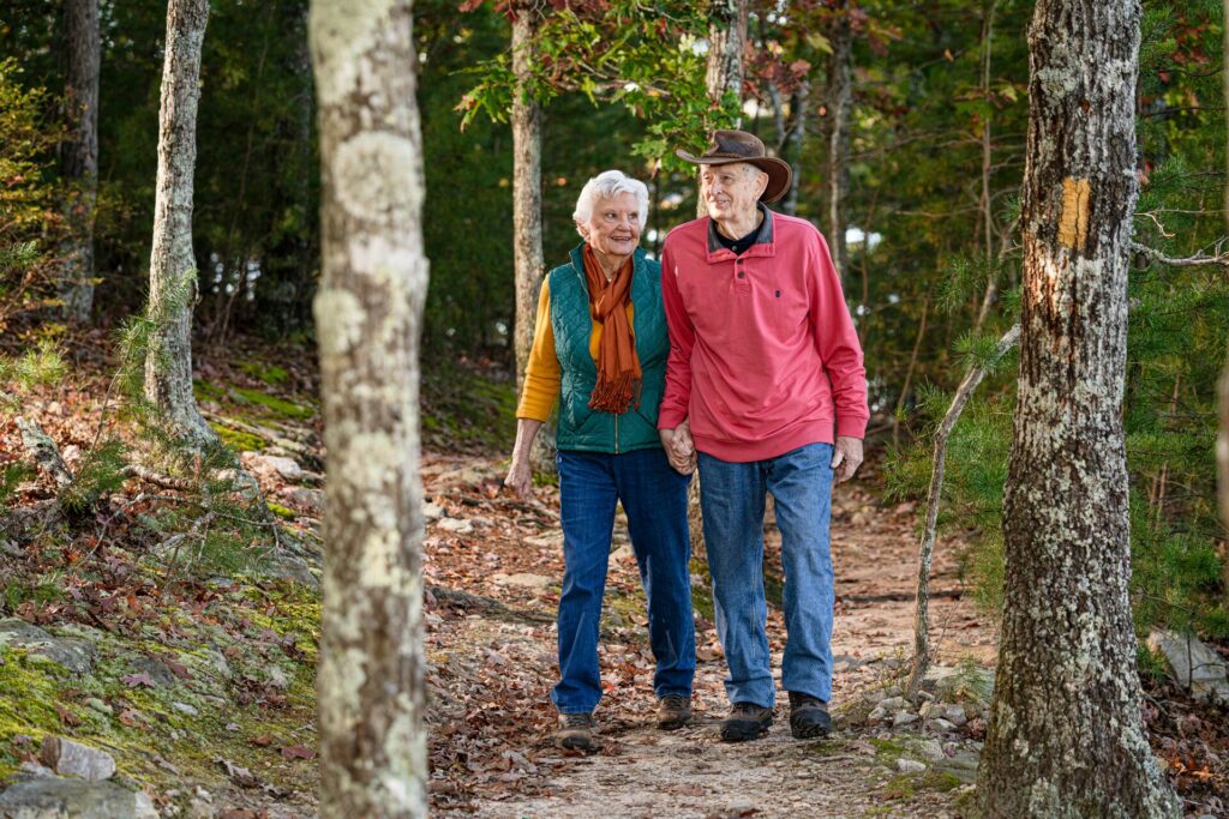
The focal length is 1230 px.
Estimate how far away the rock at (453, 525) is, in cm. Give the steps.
Endpoints: (436, 524), (474, 527)
Physical size ≈ 28.1 cm
Size in pixels = √((474 − 436)² + (527 − 524)²) = 38 px
Distance from the camera = focal length × physical size / size in pixels = 1230 × 28.1 / 38 = 909.6 cm
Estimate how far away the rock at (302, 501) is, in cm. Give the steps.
Endpoints: (280, 493), (324, 501)
Physical size ≈ 30.2 cm
Size in pixels = √((324 − 280)² + (501 − 493)²) = 45 px
Distance from the camera = focal length × physical size / size in pixels = 1230 × 30.2 / 45 = 825.5 cm
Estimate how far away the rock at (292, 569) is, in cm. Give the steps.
Endpoints: (265, 570), (319, 586)
Physical size ≈ 31.0 cm
Size in pixels = √((319 − 265)² + (586 − 570)²) = 56 px
Distance from the camera = focal length × physical size / size in pixels = 1230 × 31.0 / 56 = 680.9 cm
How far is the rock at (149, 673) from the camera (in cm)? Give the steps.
Endpoints: (122, 679), (175, 679)
Physical size ≈ 21.1 cm
Size in pixels = 175 − 122 = 53 px
Distance from the camera = focal length × physical size / size in pixels = 1230 × 21.1 / 53 = 489.7 cm
